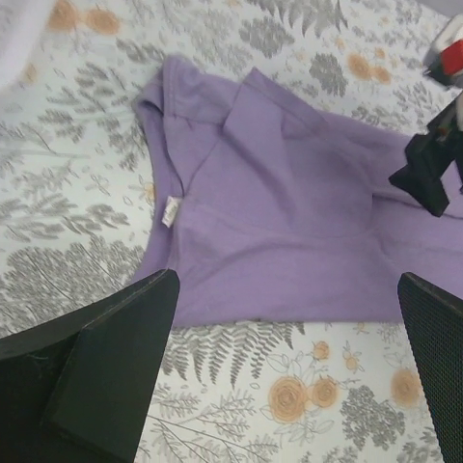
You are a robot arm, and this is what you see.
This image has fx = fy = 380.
Which way, left or right, should a helper shove the white label at (173, 204), as seen by the camera, so the gap between it and the gripper shrinks?
Answer:
right
If the white label at (173, 204) slid a bit rightward in the camera's view, would the room between it and the gripper become larger or smaller?
Answer:
smaller
